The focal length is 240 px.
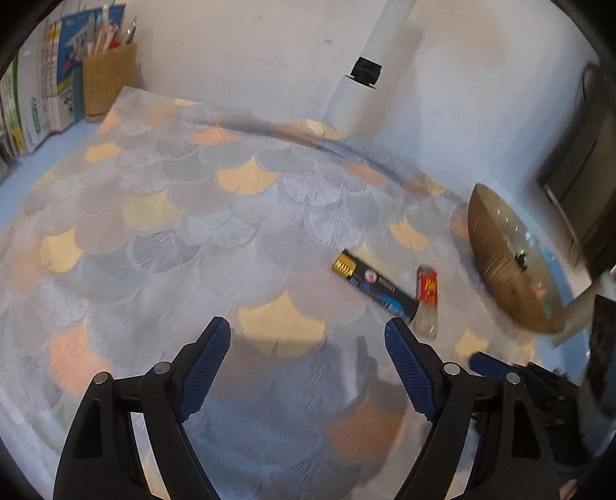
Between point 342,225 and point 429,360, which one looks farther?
point 342,225

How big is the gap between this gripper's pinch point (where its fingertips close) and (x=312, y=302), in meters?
0.03

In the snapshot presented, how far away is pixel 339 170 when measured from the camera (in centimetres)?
24.7

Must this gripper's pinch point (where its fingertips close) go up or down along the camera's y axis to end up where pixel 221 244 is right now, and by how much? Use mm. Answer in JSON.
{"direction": "up", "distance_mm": 45}

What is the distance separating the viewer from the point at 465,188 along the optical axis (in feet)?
1.25

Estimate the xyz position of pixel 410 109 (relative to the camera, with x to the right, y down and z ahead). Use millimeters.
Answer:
(164, -231, 289)

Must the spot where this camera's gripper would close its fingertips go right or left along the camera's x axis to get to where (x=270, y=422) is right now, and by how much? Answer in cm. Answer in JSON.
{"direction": "left", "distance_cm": 1.9}

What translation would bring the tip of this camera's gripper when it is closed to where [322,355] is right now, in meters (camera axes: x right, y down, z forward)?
(0.011, 0.028, 0.012)

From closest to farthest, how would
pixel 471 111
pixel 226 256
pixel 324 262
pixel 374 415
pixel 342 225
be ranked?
pixel 374 415 < pixel 226 256 < pixel 324 262 < pixel 342 225 < pixel 471 111

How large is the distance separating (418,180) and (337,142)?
14.0 centimetres

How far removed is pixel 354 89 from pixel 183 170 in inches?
8.04

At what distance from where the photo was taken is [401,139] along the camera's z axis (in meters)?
0.33

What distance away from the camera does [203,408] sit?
101mm

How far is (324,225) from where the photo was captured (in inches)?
8.15

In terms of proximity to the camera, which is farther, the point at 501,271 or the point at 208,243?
the point at 501,271

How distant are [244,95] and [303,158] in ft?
0.58

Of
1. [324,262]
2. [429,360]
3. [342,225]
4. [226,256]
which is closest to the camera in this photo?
[429,360]

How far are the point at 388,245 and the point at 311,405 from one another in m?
0.17

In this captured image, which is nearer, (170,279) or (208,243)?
(170,279)

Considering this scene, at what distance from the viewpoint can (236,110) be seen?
0.24 m

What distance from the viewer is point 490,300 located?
239 millimetres

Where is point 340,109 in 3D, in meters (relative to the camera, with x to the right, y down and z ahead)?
(0.041, -0.175, 0.240)

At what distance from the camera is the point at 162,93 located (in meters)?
0.28

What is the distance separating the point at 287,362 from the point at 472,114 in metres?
0.44

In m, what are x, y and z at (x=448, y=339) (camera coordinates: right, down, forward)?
(0.133, 0.076, 0.182)

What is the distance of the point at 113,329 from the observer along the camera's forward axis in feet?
0.34
